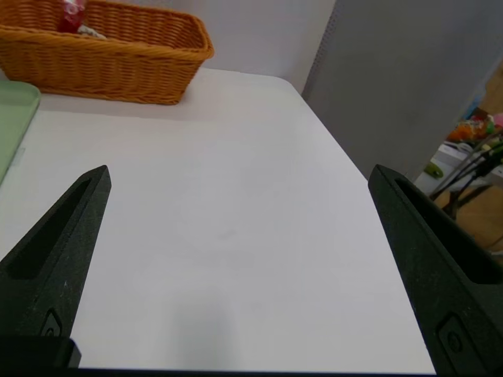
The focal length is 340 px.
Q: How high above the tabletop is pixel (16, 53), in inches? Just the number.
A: 2.1
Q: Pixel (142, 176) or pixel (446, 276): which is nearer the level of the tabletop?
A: pixel (142, 176)
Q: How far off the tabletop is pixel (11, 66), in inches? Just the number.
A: 1.3
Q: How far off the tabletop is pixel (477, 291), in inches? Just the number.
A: 6.6
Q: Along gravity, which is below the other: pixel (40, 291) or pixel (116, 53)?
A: pixel (116, 53)
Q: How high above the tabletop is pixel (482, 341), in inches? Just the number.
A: 6.4
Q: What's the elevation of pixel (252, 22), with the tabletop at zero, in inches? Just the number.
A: 3.3
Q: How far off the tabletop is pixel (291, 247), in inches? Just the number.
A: 0.0
